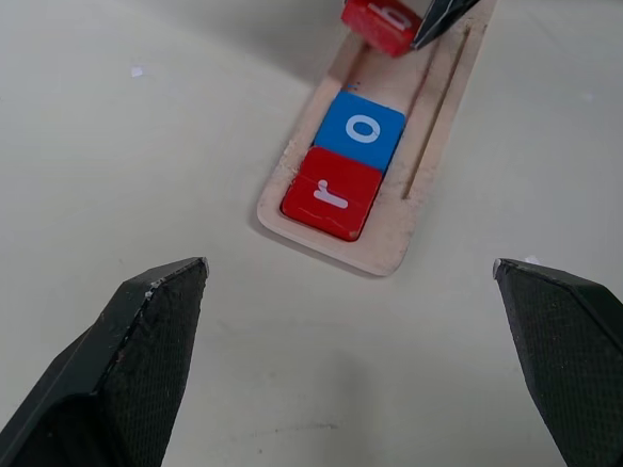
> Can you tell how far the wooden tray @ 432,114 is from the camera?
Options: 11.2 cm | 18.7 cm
18.7 cm
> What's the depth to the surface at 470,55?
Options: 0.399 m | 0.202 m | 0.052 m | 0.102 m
0.202 m
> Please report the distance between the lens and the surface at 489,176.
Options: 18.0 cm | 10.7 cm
18.0 cm
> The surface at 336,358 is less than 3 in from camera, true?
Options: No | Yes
No
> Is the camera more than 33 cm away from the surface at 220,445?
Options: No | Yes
No
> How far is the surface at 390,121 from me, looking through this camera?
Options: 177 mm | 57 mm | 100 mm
177 mm
